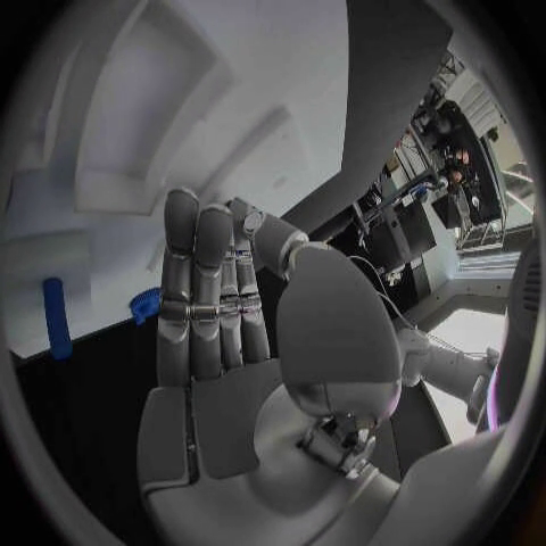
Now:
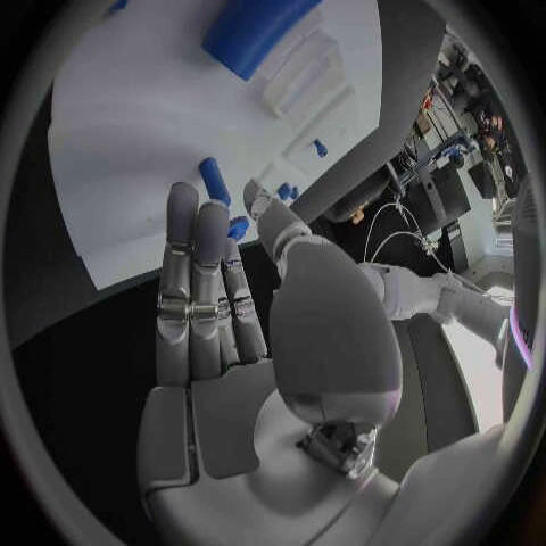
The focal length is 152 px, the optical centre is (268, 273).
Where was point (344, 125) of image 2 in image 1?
[282, 172]
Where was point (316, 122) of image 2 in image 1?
[223, 175]
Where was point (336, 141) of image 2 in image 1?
[273, 194]
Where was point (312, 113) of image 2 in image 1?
[205, 163]
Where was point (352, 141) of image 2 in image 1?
[302, 190]
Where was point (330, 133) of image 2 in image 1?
[259, 186]
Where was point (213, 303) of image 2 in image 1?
moved
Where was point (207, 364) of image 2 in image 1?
on the gripper
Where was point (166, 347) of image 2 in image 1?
on the gripper
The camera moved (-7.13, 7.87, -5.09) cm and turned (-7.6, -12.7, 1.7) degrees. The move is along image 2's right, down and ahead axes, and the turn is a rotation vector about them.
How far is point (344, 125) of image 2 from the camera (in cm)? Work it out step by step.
Same point in image 1: (282, 172)
Lens distortion: too large to triangulate
Depth ≈ 16.8 cm
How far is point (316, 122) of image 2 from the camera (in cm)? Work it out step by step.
Same point in image 1: (223, 175)
Lens distortion: too large to triangulate
Depth ≈ 14.6 cm
